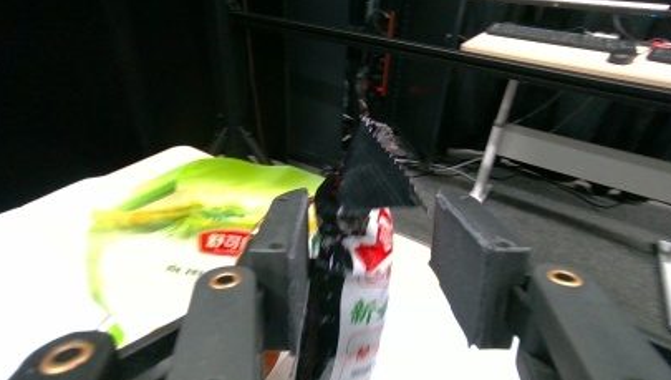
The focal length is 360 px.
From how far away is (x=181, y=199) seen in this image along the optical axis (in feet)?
0.63

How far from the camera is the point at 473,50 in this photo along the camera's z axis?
1.02 m

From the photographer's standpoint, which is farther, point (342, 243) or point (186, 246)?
point (186, 246)

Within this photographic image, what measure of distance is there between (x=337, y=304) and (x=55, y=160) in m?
1.34

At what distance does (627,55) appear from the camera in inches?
38.61

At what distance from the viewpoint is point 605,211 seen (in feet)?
5.56

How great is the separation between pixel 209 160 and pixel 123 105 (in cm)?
126.9

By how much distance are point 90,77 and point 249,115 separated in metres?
0.58

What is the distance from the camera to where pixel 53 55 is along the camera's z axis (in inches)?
39.85

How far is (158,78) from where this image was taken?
4.242 feet

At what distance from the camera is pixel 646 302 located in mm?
1236

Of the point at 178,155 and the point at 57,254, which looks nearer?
the point at 57,254

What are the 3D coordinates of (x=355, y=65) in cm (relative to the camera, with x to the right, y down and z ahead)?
(9.5, -58.5, 169.6)

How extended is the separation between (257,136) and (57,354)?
1.60 meters

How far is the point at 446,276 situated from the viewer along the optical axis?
0.09m

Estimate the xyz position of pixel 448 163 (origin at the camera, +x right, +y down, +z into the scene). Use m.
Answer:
(0.608, -0.143, 1.933)

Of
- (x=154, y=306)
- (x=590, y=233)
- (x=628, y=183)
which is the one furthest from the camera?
(x=590, y=233)
